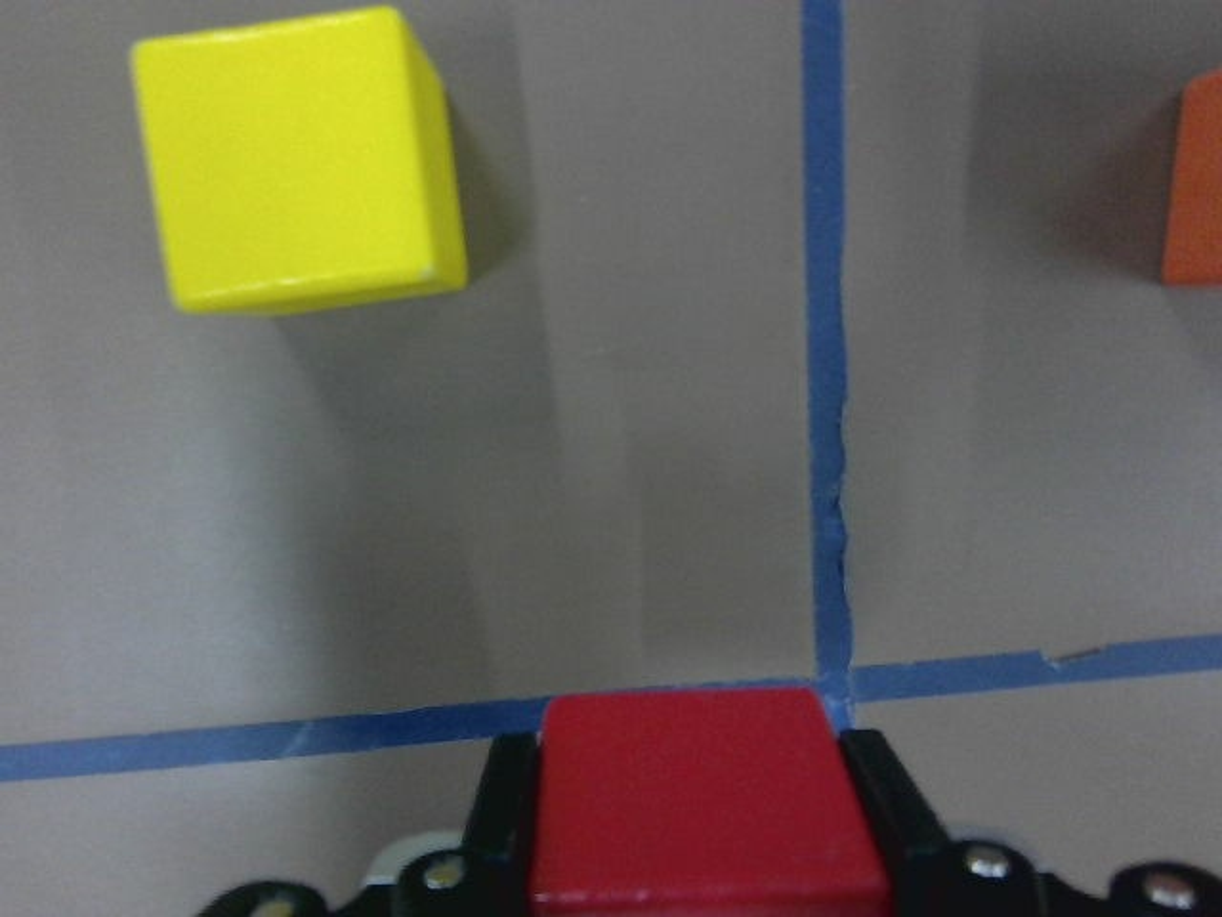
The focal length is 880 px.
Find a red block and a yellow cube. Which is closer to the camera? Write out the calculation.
Red block: at (694, 803), depth ~ 13.2 cm
Yellow cube: at (298, 151), depth ~ 15.4 cm
Depths: 13.2 < 15.4
Answer: red block
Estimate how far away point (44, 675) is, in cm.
20.6
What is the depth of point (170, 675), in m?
0.207
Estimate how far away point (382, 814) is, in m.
0.213
